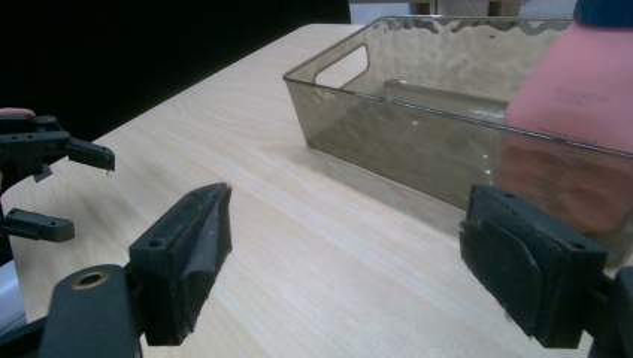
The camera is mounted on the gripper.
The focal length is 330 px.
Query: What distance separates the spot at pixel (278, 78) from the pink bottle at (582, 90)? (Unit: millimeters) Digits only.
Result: 406
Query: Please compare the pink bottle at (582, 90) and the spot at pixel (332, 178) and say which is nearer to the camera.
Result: pink bottle at (582, 90)
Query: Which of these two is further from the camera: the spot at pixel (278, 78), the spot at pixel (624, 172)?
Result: spot at pixel (278, 78)
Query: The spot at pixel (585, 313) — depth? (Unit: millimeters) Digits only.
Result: 64
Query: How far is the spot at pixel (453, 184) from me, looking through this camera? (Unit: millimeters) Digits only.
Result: 219
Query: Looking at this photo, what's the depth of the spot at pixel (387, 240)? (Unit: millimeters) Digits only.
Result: 227
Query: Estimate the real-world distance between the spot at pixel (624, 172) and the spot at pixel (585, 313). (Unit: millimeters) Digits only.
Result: 115
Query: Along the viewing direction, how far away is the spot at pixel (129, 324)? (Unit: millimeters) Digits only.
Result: 51
